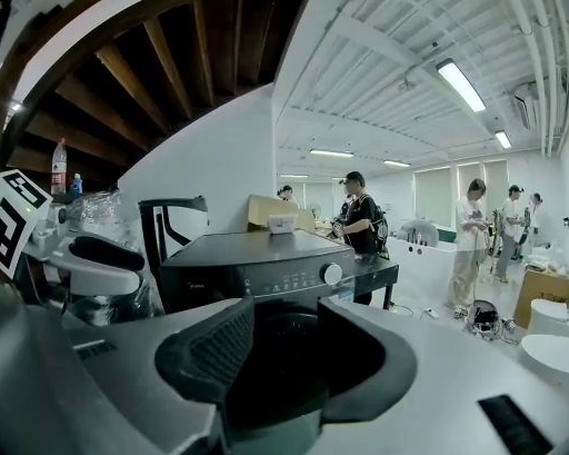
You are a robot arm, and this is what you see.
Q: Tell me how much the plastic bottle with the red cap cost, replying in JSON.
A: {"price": null, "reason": "The bottle's price can't be told from the photo."}
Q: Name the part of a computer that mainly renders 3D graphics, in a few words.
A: The graphics card (GPU)
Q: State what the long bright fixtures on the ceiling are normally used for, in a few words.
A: Lighting the room
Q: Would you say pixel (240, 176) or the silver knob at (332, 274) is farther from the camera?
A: Pixel (240, 176).
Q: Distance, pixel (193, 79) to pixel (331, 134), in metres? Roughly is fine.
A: 3.0 m.
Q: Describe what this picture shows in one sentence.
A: A wide-angle view from a gripper shows a dark front-loading appliance with a round knob in a bright white room, with several people standing in the background and a wooden-beamed structure at the upper left.
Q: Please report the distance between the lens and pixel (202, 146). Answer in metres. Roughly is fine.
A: 1.5 m.
